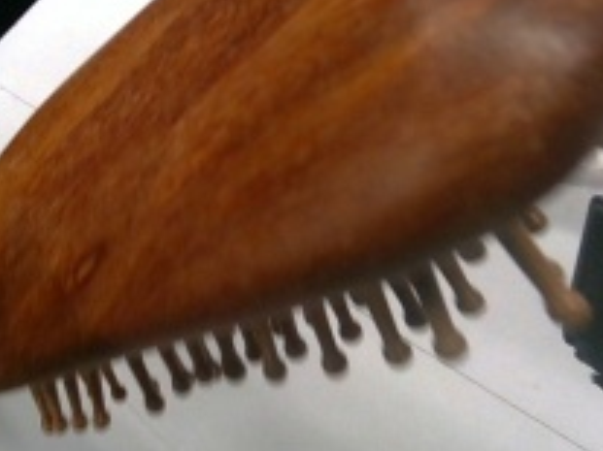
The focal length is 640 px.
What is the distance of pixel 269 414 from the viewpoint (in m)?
0.260

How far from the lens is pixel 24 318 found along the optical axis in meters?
0.096

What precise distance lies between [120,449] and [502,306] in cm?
16.7

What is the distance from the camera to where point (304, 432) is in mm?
253

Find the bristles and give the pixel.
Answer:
(336,338)

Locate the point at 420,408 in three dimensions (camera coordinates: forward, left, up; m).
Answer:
(0.246, -0.042, -0.066)

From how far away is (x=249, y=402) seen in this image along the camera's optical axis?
10.46 inches

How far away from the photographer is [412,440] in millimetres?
241

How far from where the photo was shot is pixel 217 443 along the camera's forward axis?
10.27 inches

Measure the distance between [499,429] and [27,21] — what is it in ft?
1.426

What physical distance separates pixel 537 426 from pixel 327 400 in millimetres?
72

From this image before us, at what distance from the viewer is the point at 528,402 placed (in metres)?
0.237

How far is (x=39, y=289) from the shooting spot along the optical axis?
3.72 inches

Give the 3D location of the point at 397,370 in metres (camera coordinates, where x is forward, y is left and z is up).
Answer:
(0.254, -0.035, -0.055)
